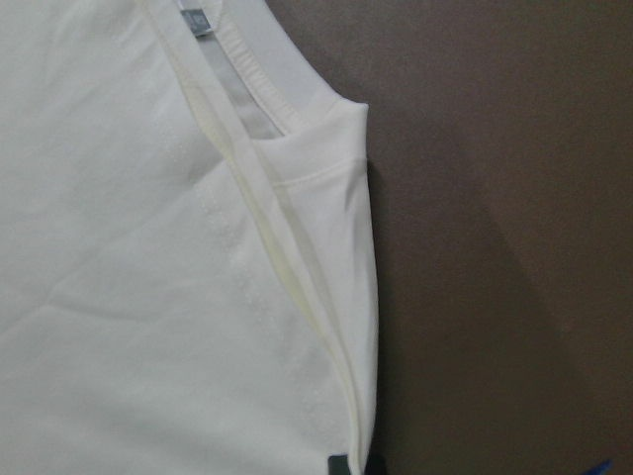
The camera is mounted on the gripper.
- the point at [514, 87] depth estimate: 199 millimetres
- the point at [408, 246] depth estimate: 200 millimetres
- the point at [336, 240] depth estimate: 192 millimetres
